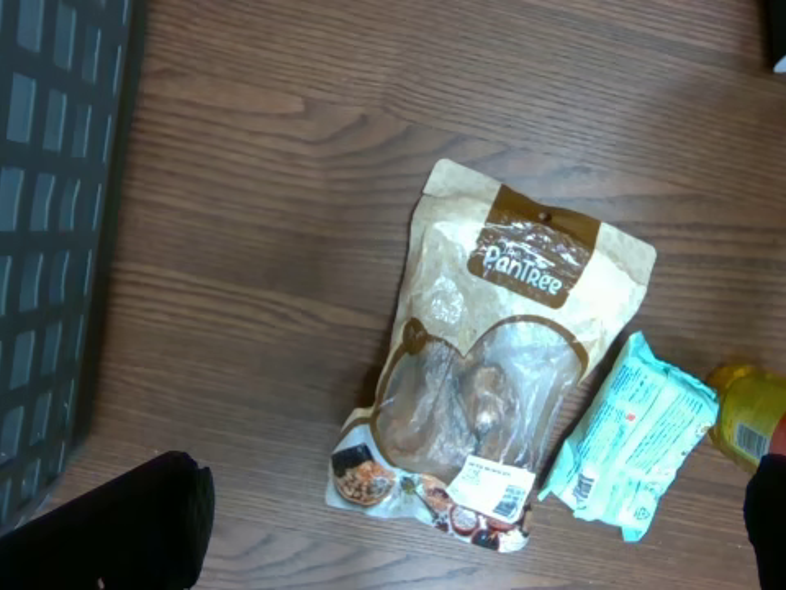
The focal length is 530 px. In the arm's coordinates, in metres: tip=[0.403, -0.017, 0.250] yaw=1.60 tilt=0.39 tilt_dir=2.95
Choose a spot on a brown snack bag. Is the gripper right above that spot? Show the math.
Brown snack bag: at (526, 276)
Going straight down, the gripper lands at: (426, 323)
Error right in the image: about 0.063 m
Error up in the image: about 0.028 m
Image right, in the arm's axes = (cos(yaw), sin(yaw)) = (cos(1.60), sin(1.60)) = (-0.029, 1.000)
Image up, in the arm's axes = (-sin(yaw), cos(yaw)) = (-1.000, -0.029)
Move = error right * image right + error up * image up = 0.063 * (-0.029, 1.000) + 0.028 * (-1.000, -0.029) = (-0.030, 0.062) m
New position = tip + move = (0.403, -0.017) + (-0.030, 0.062) = (0.373, 0.045) m
Distance to move = sqrt((-0.030)^2 + 0.062^2) = 0.069 m
Lined up (within 0.02 m)? 0.069 >= 0.02, so no
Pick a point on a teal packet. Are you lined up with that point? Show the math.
Teal packet: at (645, 423)
Going straight down, the gripper lands at: (426, 323)
Error right in the image: about 0.140 m
Error up in the image: about -0.065 m
Image right, in the arm's axes = (cos(yaw), sin(yaw)) = (cos(1.60), sin(1.60)) = (-0.029, 1.000)
Image up, in the arm's axes = (-sin(yaw), cos(yaw)) = (-1.000, -0.029)
Move = error right * image right + error up * image up = 0.140 * (-0.029, 1.000) + (-0.065) * (-1.000, -0.029) = (0.061, 0.142) m
New position = tip + move = (0.403, -0.017) + (0.061, 0.142) = (0.464, 0.125) m
Distance to move = sqrt(0.061^2 + 0.142^2) = 0.155 m
Lined up (within 0.02 m)? 0.155 >= 0.02, so no
